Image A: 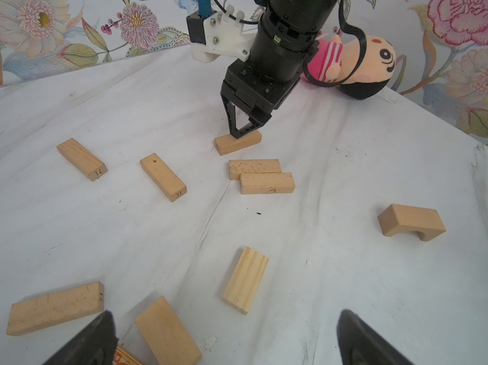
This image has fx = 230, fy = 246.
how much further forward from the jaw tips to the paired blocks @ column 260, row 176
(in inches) Looking down the gripper's axis, the fingertips are behind the paired blocks @ column 260, row 176 by 9.3in.
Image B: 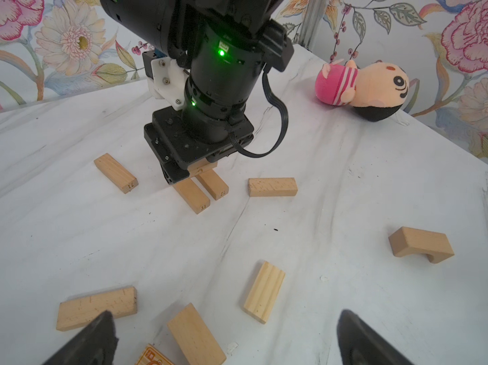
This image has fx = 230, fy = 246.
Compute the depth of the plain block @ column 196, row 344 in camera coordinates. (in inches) The plain block @ column 196, row 344 appears at a camera distance of 8.5in.
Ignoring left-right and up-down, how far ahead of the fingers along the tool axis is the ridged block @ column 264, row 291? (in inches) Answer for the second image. The forward offset of the ridged block @ column 264, row 291 from the gripper's fingertips along the gripper's pointing direction is 5.0in.
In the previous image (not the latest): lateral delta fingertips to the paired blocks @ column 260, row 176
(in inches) With respect to the gripper tips, the lateral displacement of the paired blocks @ column 260, row 176 is 2.0in to the right.
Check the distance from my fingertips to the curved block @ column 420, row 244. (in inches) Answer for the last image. Measured from the fingertips, the curved block @ column 420, row 244 is 12.8in away.
